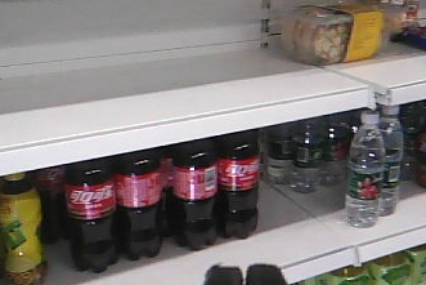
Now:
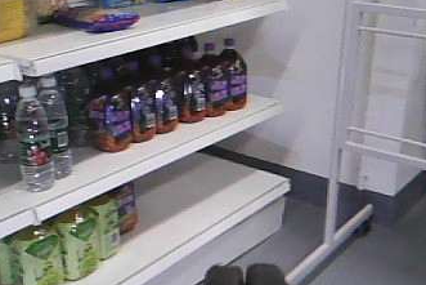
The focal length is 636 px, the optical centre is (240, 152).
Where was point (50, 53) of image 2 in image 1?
[409, 81]
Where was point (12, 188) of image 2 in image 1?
[332, 218]
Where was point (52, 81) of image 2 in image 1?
[395, 109]
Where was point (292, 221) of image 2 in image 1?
out of view
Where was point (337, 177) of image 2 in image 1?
out of view
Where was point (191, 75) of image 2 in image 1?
out of view
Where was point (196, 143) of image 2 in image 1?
out of view
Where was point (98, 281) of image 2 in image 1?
out of view
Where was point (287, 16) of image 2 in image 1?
out of view
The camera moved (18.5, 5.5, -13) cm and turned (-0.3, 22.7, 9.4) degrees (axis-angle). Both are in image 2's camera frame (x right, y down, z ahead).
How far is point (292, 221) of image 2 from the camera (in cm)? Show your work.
In image 1: out of view, so can't triangulate
Depth by eye ≈ 209.6 cm
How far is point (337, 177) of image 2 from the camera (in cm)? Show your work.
In image 1: out of view, so can't triangulate
Depth by eye ≈ 169.0 cm
